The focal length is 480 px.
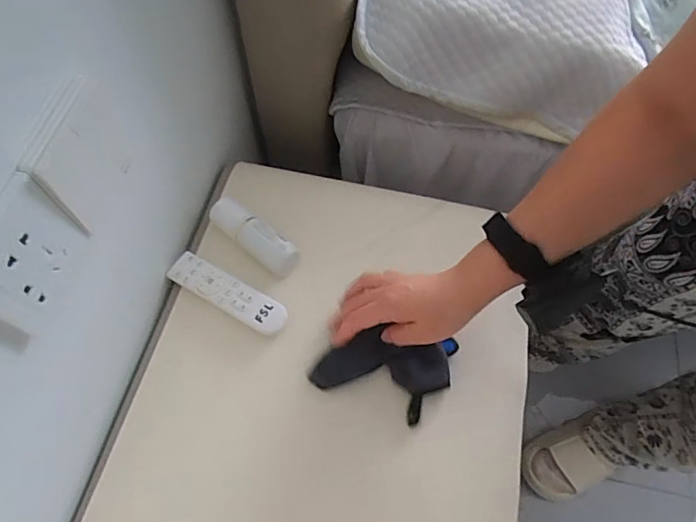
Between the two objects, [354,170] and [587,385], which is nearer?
[354,170]

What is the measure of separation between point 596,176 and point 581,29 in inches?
12.57

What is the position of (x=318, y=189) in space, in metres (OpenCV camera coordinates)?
(-0.040, -0.096, 0.644)

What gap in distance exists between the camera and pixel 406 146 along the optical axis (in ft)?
2.21

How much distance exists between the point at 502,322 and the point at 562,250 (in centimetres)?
12.6

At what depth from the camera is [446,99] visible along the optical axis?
616 mm

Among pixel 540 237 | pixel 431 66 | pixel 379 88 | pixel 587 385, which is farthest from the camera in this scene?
pixel 587 385

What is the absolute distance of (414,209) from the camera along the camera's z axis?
0.64m

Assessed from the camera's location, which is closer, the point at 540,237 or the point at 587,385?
the point at 540,237

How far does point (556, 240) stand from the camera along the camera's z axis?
40.0 cm

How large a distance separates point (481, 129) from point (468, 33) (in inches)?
4.77

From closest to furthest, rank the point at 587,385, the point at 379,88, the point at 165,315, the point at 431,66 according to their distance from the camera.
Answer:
1. the point at 165,315
2. the point at 431,66
3. the point at 379,88
4. the point at 587,385

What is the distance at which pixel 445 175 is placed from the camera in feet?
2.29

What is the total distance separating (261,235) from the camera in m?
0.54

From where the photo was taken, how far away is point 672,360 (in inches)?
48.50

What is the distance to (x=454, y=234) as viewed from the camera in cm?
62.3

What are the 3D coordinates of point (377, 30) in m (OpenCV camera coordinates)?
(0.034, -0.272, 0.566)

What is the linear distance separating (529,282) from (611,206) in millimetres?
88

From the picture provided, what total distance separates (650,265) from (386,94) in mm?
398

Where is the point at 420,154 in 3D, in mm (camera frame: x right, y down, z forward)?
(103, -150, 679)

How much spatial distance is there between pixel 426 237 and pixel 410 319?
0.20m

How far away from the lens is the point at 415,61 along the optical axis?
57.6 centimetres

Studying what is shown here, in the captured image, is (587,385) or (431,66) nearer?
(431,66)
